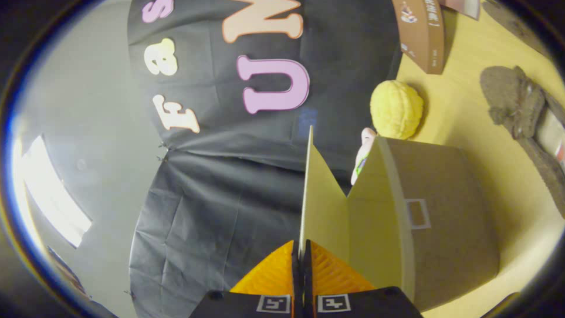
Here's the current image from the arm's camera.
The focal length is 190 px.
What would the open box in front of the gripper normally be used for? It is normally used for holding and storing things.
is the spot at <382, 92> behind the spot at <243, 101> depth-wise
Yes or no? No.
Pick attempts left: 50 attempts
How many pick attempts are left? 50 attempts
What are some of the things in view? Letter cutouts, black sheet, open box, yellow ball, gripper
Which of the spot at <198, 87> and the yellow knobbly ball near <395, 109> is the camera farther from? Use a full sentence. Comparing the spot at <198, 87> with the yellow knobbly ball near <395, 109>, the object at greater depth is the spot at <198, 87>.
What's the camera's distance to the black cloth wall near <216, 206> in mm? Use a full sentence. The distance from the camera to the black cloth wall near <216, 206> is 998 mm.
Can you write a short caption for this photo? A gripper reaches toward an open box beside a black sheet decorated with pastel letters.
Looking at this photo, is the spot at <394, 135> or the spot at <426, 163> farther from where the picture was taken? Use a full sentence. Of the spot at <394, 135> and the spot at <426, 163>, the more remote from the camera is the spot at <394, 135>.
